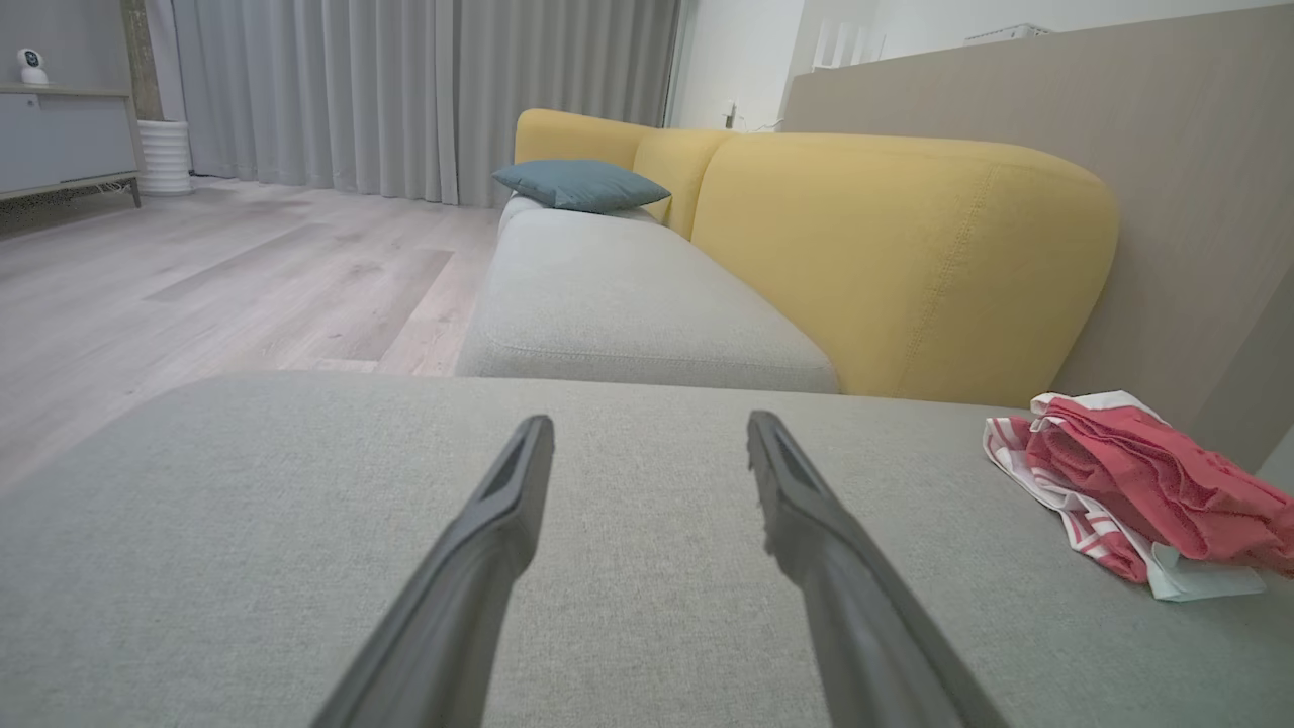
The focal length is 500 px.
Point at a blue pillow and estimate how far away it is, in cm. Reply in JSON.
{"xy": [577, 186], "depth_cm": 165.4}
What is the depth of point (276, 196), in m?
2.868
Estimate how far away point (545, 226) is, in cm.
124.2
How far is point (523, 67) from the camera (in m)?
3.262
